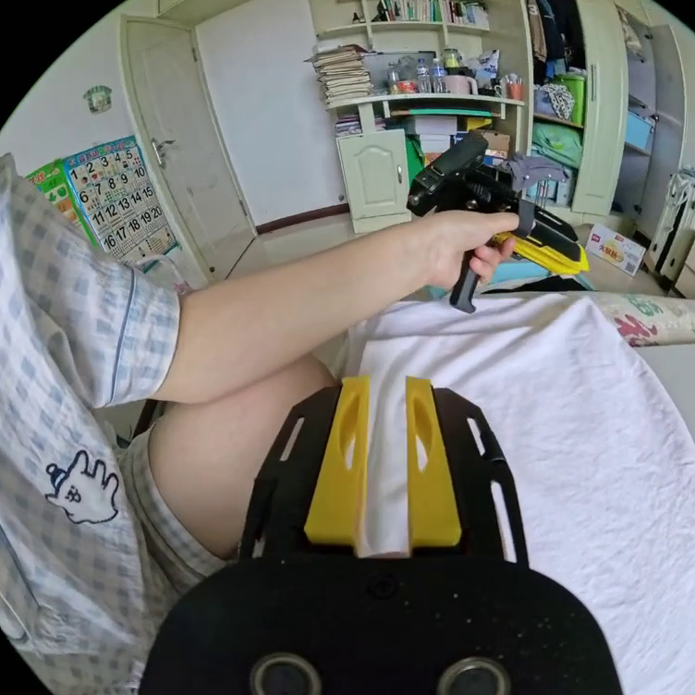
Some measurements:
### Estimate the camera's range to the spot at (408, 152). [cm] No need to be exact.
Somewhere near 164 cm.

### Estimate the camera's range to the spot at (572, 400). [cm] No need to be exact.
Somewhere near 18 cm.

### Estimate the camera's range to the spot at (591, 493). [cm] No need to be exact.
Somewhere near 13 cm.

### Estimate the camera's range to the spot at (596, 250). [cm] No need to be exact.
Somewhere near 128 cm.

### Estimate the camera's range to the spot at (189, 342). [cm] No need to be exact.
Somewhere near 18 cm.

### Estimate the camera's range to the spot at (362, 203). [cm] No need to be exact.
Somewhere near 176 cm.

